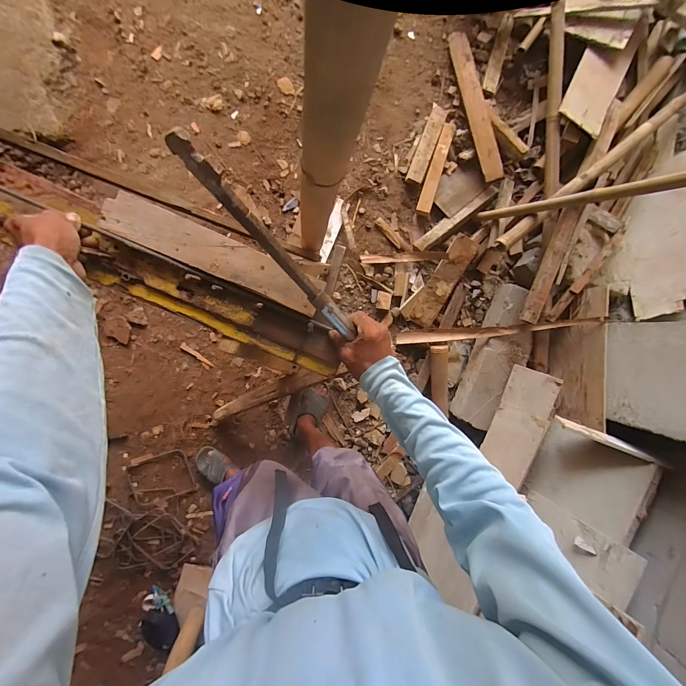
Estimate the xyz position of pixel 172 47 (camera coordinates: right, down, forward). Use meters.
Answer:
(-0.621, -1.086, 1.182)

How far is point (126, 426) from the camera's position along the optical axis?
4.049 ft

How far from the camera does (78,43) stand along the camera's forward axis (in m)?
1.101

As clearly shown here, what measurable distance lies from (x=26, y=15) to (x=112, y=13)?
0.248m

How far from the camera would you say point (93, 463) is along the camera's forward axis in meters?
0.314

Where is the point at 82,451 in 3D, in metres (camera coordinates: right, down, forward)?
(-0.248, 0.103, 0.305)

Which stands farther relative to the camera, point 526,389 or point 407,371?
point 407,371

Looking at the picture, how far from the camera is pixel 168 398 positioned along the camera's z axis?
1276 mm

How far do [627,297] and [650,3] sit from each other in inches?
40.65

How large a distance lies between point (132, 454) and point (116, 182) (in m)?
1.042

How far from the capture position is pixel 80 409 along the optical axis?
0.320m

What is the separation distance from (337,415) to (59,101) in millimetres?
1489

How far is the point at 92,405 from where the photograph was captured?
1.113 feet

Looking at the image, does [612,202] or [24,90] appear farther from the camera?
[612,202]

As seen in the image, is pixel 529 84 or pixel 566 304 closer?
pixel 566 304

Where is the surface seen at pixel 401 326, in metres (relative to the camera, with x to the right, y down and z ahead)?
(0.252, -0.070, 1.344)

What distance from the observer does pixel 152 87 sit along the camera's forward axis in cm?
117.7

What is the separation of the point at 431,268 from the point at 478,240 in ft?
0.725

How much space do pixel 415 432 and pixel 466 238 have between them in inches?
41.78

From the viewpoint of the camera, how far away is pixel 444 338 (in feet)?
4.236

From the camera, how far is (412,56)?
1.272 m
